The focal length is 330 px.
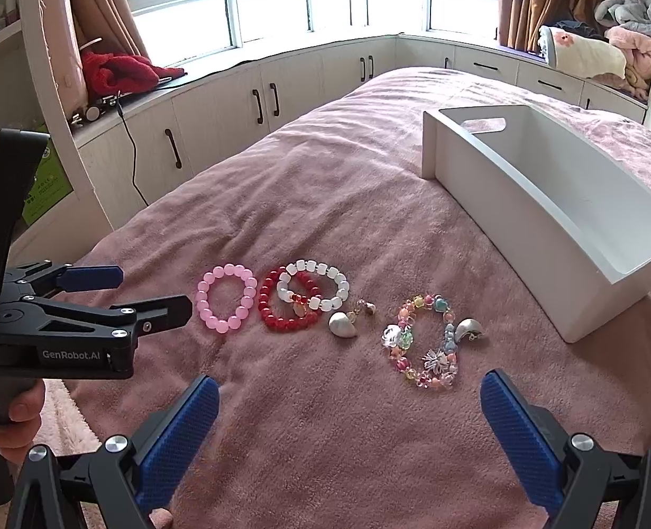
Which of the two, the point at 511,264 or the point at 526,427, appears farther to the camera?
the point at 511,264

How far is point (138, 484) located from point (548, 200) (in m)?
0.29

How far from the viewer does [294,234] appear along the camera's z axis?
347 mm

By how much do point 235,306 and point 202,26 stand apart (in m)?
1.69

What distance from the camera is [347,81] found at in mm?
1342

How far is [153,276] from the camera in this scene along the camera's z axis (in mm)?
322

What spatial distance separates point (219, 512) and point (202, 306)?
0.19m

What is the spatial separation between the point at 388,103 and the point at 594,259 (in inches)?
21.03

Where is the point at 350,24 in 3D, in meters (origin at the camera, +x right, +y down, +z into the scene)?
(0.159, -1.935, 2.087)

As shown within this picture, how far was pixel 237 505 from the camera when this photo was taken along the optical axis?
171 mm

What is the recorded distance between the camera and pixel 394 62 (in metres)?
1.59

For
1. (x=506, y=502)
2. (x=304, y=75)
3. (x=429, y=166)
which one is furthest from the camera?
(x=304, y=75)

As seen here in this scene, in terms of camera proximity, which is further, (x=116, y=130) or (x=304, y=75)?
(x=304, y=75)

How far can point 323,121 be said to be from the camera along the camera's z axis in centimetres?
54.6

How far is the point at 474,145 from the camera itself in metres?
0.27

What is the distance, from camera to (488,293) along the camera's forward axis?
0.885 ft

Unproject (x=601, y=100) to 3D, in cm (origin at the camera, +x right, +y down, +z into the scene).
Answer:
(133.6, -85.1, 100.9)

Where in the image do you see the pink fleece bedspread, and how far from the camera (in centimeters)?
(330,458), 19.0 centimeters
